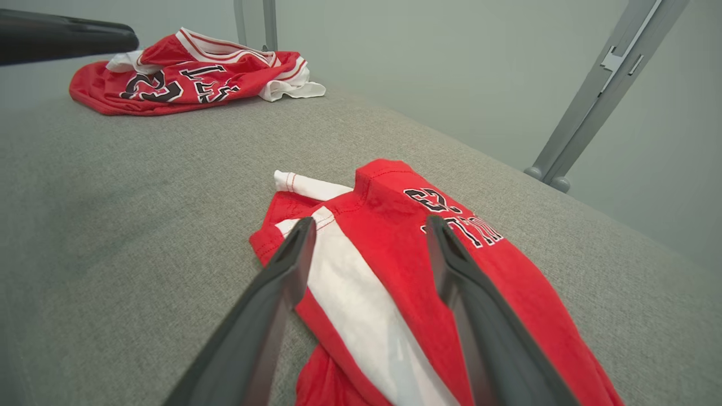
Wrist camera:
1. How far does the garment @ (196, 72) extend at its longest? Measure in cm.
About 31.6 centimeters, I think.
